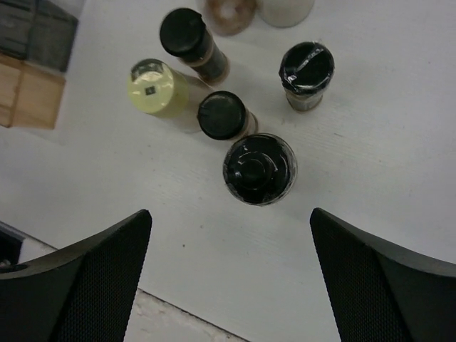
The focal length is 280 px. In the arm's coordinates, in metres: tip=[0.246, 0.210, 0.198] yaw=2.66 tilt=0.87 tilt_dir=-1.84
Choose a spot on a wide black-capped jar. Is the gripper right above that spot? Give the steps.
Wide black-capped jar: at (259, 168)
Spot straight below the gripper: (270, 186)
Error right in the image ≈ 0.013 m (as if seen from straight overhead; perspective puts the point's pixel left of the landing spot)
Error up in the image ≈ 0.021 m
Image right, in the arm's axes = (cos(yaw), sin(yaw)) = (cos(2.66), sin(2.66)) = (-0.886, 0.463)
Image up, in the arm's axes = (-sin(yaw), cos(yaw)) = (-0.463, -0.886)
Move = error right × image right + error up × image up = 0.013 × (-0.886, 0.463) + 0.021 × (-0.463, -0.886) = (-0.021, -0.013) m
New position = tip + move = (0.246, 0.210) + (-0.021, -0.013) = (0.225, 0.197) m
Distance to move = √((-0.021)² + (-0.013)²) = 0.025 m
Lined up (within 0.02 m)? 0.025 ≥ 0.02, so no
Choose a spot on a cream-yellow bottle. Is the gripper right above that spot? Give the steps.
Cream-yellow bottle: at (152, 86)
Spot straight below the gripper: (270, 186)
Error right in the image ≈ -0.088 m
Error up in the image ≈ 0.091 m
Image right, in the arm's axes = (cos(yaw), sin(yaw)) = (cos(2.66), sin(2.66)) = (-0.886, 0.463)
Image up, in the arm's axes = (-sin(yaw), cos(yaw)) = (-0.463, -0.886)
Move = error right × image right + error up × image up = -0.088 × (-0.886, 0.463) + 0.091 × (-0.463, -0.886) = (0.036, -0.121) m
New position = tip + move = (0.246, 0.210) + (0.036, -0.121) = (0.282, 0.089) m
Distance to move = √(0.036² + (-0.121)²) = 0.126 m
Lined up (within 0.02 m)? 0.126 ≥ 0.02, so no
